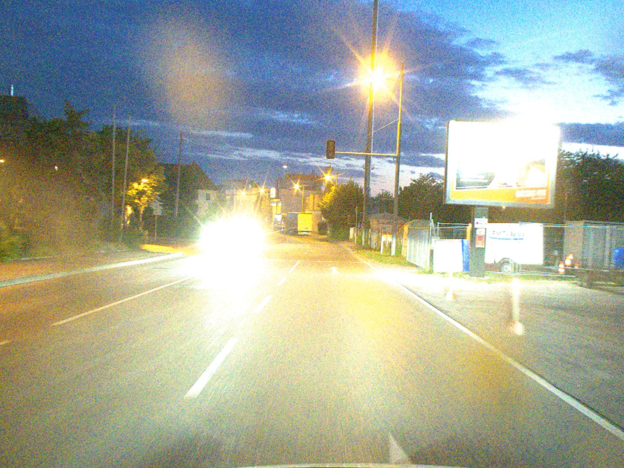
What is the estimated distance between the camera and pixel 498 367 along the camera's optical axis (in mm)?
7441

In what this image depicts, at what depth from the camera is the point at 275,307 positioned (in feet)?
41.6

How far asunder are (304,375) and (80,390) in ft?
7.52

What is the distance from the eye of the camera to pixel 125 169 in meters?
34.5

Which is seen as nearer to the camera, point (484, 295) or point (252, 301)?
point (252, 301)

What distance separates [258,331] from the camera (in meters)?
9.61

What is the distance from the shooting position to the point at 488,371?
7148 mm

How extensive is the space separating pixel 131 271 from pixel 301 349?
50.9ft

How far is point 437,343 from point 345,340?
1316 millimetres

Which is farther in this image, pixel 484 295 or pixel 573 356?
pixel 484 295

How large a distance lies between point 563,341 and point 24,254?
19.1 meters

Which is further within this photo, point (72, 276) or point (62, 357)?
point (72, 276)

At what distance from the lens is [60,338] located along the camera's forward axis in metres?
8.85

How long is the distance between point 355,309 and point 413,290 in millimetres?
5776

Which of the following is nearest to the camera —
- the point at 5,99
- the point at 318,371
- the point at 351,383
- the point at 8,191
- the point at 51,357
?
the point at 351,383

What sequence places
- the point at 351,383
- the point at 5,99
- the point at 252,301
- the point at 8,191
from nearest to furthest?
the point at 351,383, the point at 252,301, the point at 8,191, the point at 5,99

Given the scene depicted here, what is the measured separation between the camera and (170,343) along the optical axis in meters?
8.60

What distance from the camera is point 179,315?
11380mm

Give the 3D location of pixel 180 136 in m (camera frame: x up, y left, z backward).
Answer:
(9.99, 14.04, -67.73)

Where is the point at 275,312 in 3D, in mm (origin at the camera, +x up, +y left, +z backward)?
(-1418, 688, -11937)

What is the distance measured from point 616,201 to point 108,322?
34.1 meters

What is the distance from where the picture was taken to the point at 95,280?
61.6 ft

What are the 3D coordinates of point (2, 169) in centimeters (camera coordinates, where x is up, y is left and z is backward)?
(427, 2136, -4401)
